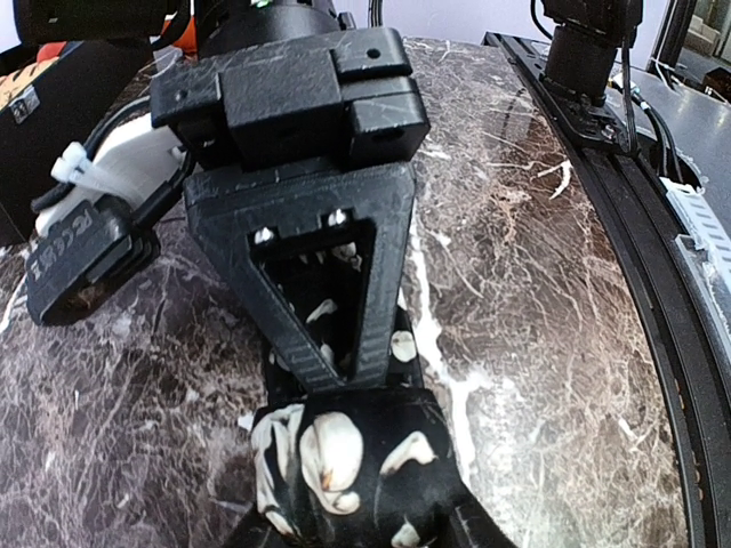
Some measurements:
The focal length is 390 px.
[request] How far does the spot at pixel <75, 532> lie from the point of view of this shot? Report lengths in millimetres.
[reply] 96 mm
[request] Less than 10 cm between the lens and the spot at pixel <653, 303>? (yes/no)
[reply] no
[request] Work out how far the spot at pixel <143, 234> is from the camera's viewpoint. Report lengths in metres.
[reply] 0.122 m
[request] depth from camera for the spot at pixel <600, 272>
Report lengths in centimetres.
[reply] 17.8 cm
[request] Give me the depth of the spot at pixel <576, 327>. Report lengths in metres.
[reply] 0.157 m
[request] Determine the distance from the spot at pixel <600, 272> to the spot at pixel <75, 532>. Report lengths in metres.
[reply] 0.263 m
